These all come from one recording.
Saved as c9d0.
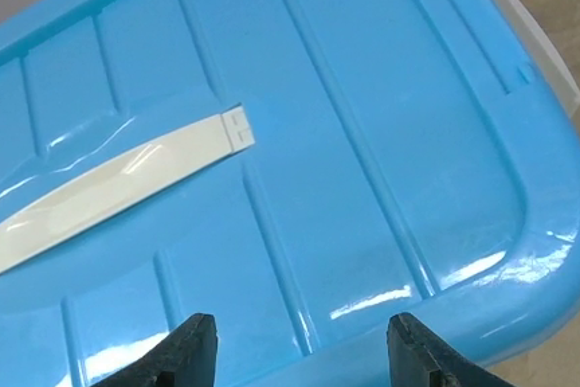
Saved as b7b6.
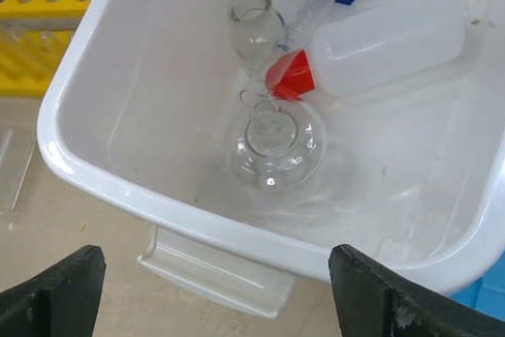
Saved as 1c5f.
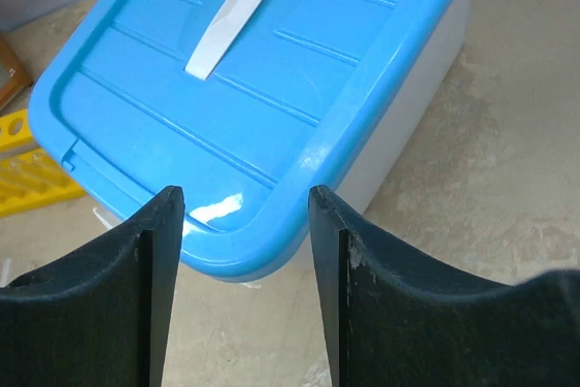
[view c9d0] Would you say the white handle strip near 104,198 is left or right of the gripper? Left.
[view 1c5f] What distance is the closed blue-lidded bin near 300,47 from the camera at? 265mm.
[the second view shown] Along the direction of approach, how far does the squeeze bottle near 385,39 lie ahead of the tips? 228mm.
